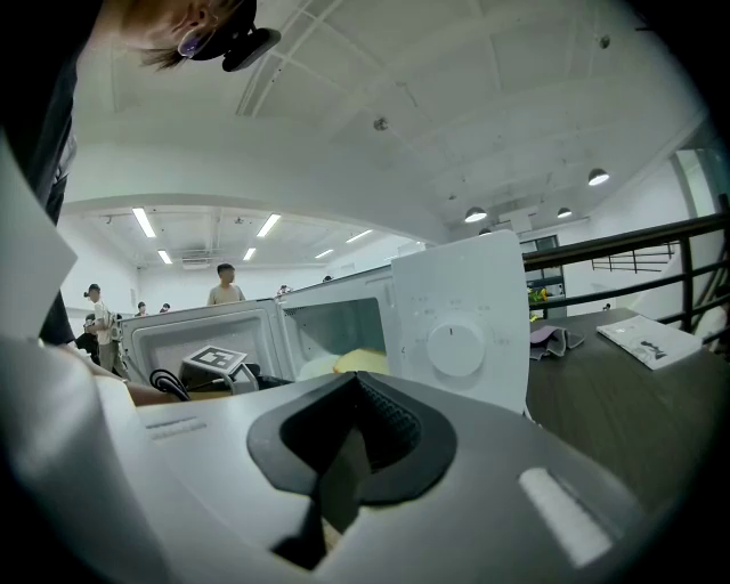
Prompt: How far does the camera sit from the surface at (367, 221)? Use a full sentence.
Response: The camera is separated from the surface at (367, 221) by 2741 mm.

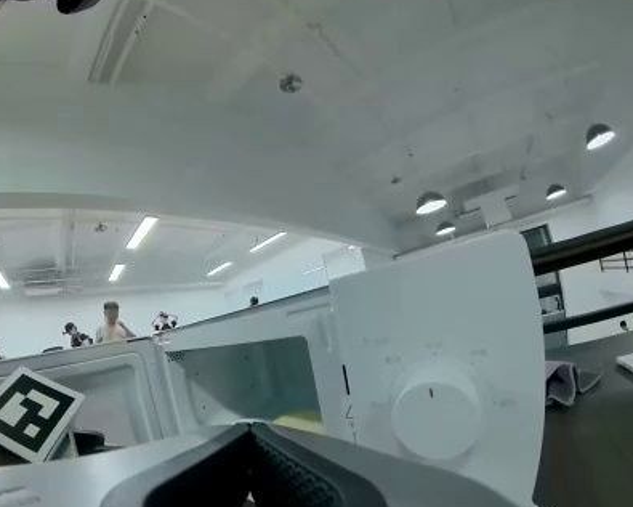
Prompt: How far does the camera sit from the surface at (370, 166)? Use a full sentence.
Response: The camera is separated from the surface at (370, 166) by 4081 mm.

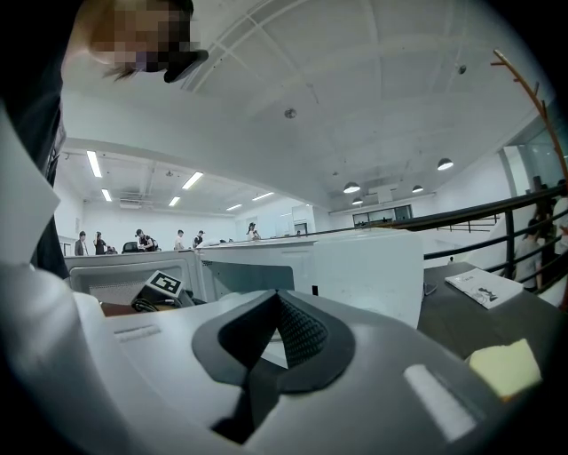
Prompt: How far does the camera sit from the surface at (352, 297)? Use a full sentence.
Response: The camera is separated from the surface at (352, 297) by 104 mm.

